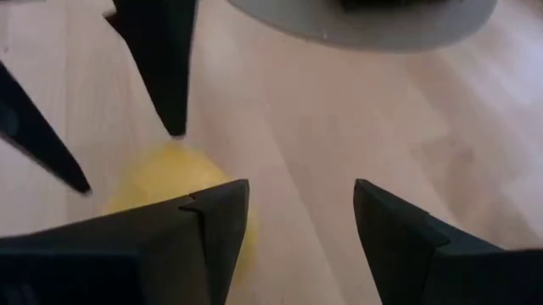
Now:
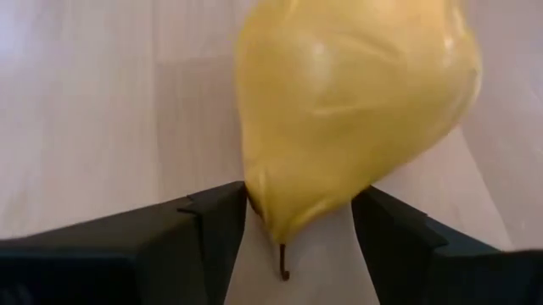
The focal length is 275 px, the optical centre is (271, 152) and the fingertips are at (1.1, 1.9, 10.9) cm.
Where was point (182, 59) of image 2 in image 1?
[89, 145]
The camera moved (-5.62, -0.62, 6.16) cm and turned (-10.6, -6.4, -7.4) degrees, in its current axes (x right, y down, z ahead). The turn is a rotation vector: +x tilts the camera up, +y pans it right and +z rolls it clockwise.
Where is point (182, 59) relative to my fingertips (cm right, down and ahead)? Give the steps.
Same point in image 1: (89, 145)
Lens distortion: small
With the camera's turn undone = (89, 145) rotated by (10.6, 6.4, 7.4) degrees = (131, 75)
Parallax in x = 131 - 182 = -51 px
Pixels from centre = 131 - 271 = -140 px
Depth = (focal length × move right - pixels from centre × move ahead) / parallax = (275 × (-5.62) - (-140) × 6.16) / (-51) = (-1545.5 - (-862.4)) / (-51) = -683.1 / (-51) = 13.4 cm
Right of the camera = (x - centre x) × depth / focal length = (182 - 271) × 13.4 / 275 = -4.3 cm
Down from the camera = (y - centre y) × depth / focal length = (59 - 152) × 13.4 / 275 = -4.5 cm
From the fingertips = (right, down, depth) - fingertips = (-4.3, -4.5, 13.4) - (1.1, 1.9, 10.9) = (-5.4, -6.4, 2.5) cm
If I closed now, would that point be between the fingertips? no
